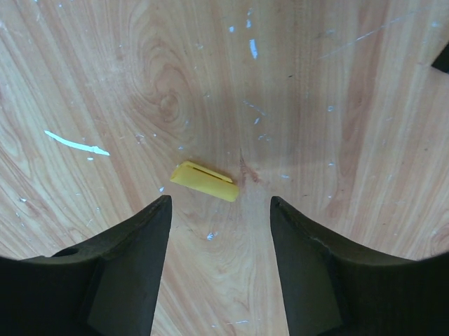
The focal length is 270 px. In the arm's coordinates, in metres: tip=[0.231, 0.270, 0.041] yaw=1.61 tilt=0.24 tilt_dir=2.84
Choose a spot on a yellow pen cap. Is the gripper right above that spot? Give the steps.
Yellow pen cap: pixel (191, 175)
Where the gripper would land: (209, 181)
Error right in the picture ~ -0.010 m
Error up in the picture ~ 0.004 m
Picture right, in the arm's axes = (cos(yaw), sin(yaw)) = (cos(1.61), sin(1.61)) = (-0.039, 0.999)
Picture up, in the arm's axes = (-sin(yaw), cos(yaw)) = (-0.999, -0.039)
Move = error right * picture right + error up * picture up = -0.010 * (-0.039, 0.999) + 0.004 * (-0.999, -0.039) = (-0.004, -0.010) m
Target = tip + move = (0.231, 0.270) + (-0.004, -0.010) = (0.227, 0.260) m
Length of the move = sqrt((-0.004)**2 + (-0.010)**2) = 0.011 m
Lined up (within 0.02 m)? 0.011 < 0.02, so yes
